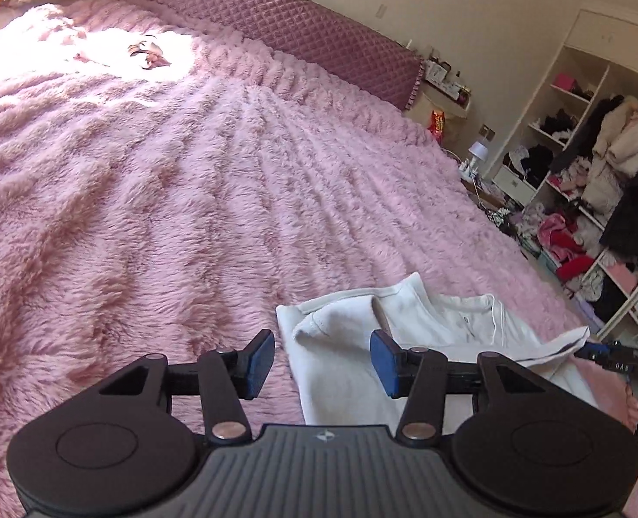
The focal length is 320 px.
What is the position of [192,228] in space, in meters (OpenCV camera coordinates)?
(-0.119, -0.028, 0.287)

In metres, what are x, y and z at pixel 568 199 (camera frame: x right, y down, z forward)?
(1.821, -0.436, 1.817)

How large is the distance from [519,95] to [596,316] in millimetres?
1843

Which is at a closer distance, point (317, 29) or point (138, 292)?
point (138, 292)

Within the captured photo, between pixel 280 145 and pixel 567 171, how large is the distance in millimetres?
2391

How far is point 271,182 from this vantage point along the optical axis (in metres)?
0.45

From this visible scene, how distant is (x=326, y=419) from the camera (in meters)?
0.18

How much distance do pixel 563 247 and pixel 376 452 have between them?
246.7cm

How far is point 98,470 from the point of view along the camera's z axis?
42mm

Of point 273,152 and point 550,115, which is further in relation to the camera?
point 550,115

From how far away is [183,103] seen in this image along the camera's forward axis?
596 millimetres

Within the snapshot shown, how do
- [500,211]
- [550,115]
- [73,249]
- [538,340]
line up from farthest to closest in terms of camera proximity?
1. [550,115]
2. [500,211]
3. [538,340]
4. [73,249]

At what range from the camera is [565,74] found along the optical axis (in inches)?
73.39

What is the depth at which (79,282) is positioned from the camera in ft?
0.58

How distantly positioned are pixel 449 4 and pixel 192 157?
7.284ft

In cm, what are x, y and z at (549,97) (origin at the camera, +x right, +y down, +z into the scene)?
(204.5, -143.5, 205.9)

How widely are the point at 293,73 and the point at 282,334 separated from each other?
129.2 cm

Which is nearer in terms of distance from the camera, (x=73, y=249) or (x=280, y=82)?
(x=73, y=249)

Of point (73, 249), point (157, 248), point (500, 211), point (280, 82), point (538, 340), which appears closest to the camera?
point (73, 249)

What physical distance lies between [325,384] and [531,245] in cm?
241.2

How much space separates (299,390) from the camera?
0.20 meters

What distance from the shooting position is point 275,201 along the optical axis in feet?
1.34

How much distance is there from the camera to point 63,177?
0.25 m
